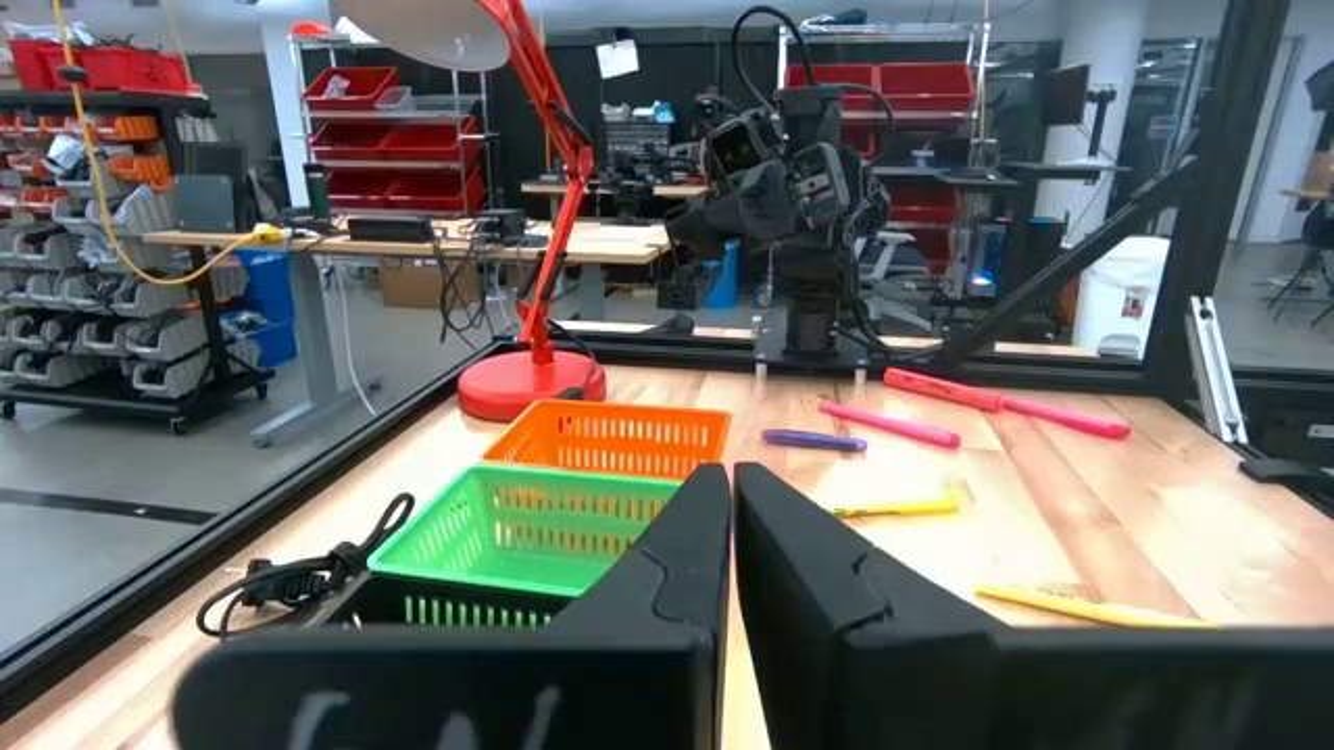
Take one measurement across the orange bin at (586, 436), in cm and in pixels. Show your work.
Real span ~ 15.9 cm
Opposite edges: (505, 431), (723, 446)
Apparent span = sqrt((723 - 505)**2 + (446 - 431)**2) = 219 px
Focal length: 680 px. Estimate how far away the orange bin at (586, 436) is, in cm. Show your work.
Distance = focal length * real span / apparent span = 680 * 15.9 / 219 = 49.4 cm
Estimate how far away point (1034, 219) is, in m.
3.747
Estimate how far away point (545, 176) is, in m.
4.580
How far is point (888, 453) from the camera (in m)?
0.571
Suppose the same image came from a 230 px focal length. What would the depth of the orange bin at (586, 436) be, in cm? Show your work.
Distance = focal length * real span / apparent span = 230 * 15.9 / 219 = 16.7 cm
